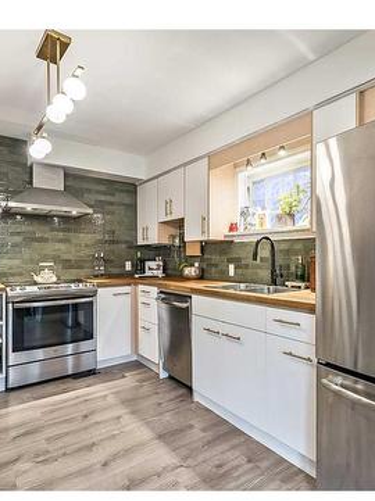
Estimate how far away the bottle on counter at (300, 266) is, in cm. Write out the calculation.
Edges: (299, 255), (301, 281)
True span ≈ 20.7 cm
Span in the image = sqrt((301 - 299)^2 + (281 - 255)^2) = 26 px
Focal length ≈ 320 px
Depth = focal length * true span / span in the image = 320 * 20.7 / 26 = 254.8 cm
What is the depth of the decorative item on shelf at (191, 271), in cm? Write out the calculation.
Edges: (181, 270), (203, 270)
True span ≈ 24.2 cm
Span in the image = 203 - 181 = 22 px
Depth = focal length * true span / span in the image = 320 * 24.2 / 22 = 352.0 cm
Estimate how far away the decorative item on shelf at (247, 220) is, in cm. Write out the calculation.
Edges: (247, 205), (246, 231)
True span ≈ 24.3 cm
Span in the image = sqrt((247 - 246)^2 + (231 - 205)^2) = 26 px
Depth = focal length * true span / span in the image = 320 * 24.3 / 26 = 299.1 cm
